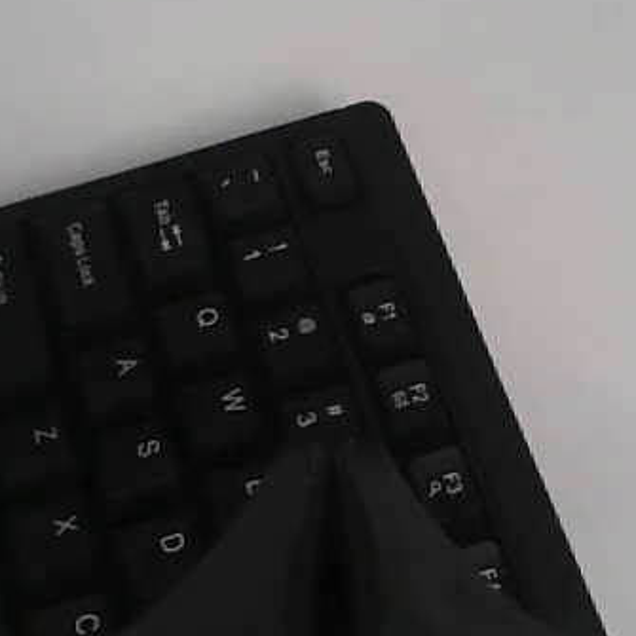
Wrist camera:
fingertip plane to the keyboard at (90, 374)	7.8 cm.
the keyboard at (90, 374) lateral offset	4.8 cm to the left.
